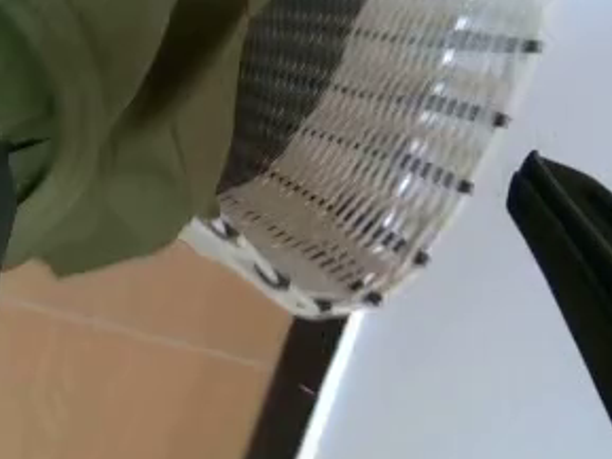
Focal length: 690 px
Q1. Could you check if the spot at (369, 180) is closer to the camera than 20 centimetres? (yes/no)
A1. No

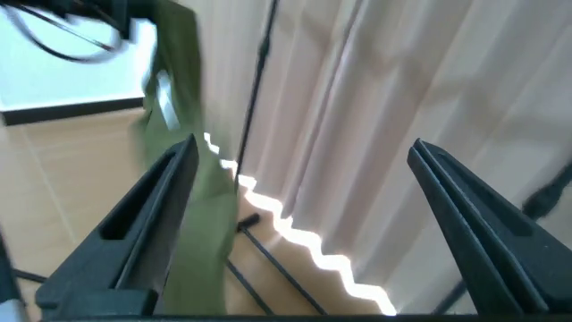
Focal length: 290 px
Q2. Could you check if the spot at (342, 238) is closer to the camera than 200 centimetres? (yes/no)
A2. Yes

